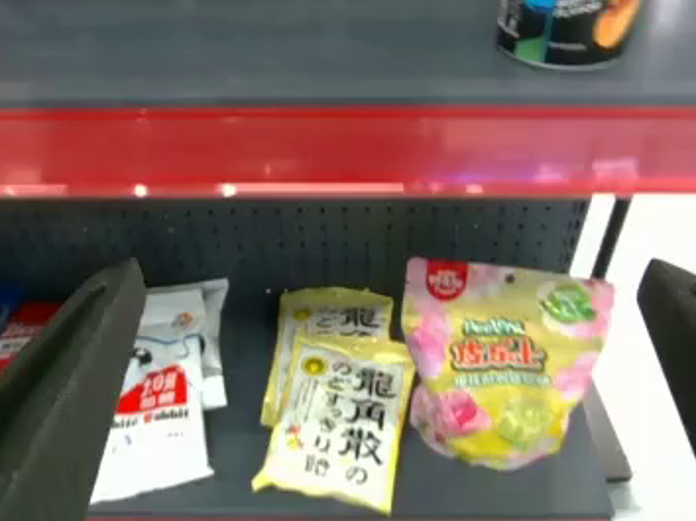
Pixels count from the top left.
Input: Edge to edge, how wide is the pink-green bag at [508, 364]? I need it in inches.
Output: approximately 6.2 inches
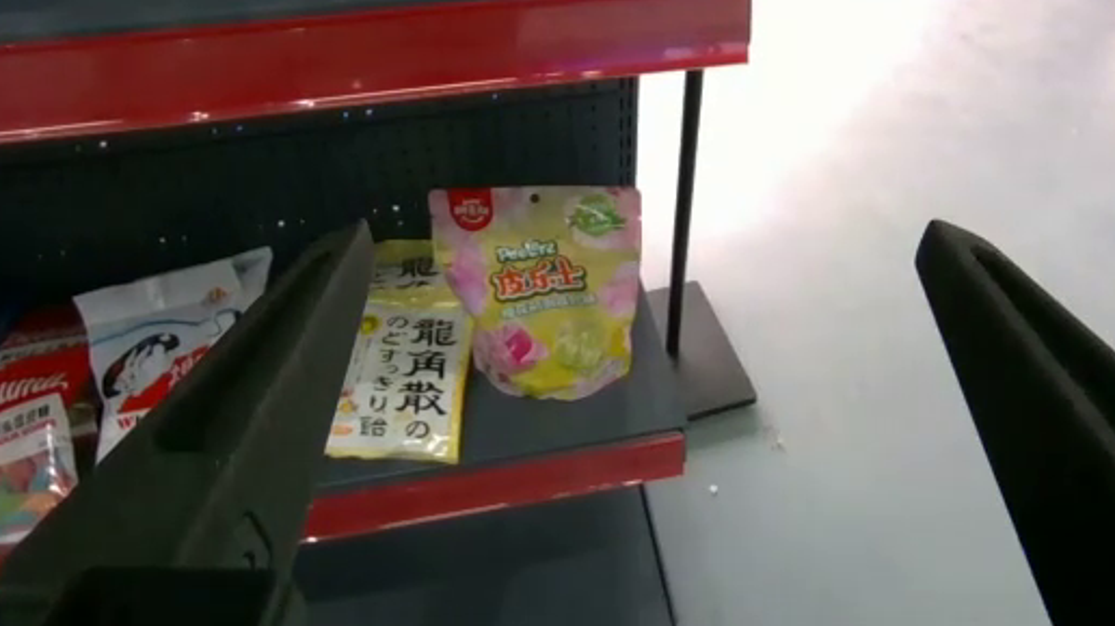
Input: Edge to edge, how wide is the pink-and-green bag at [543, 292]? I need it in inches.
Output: approximately 6.2 inches
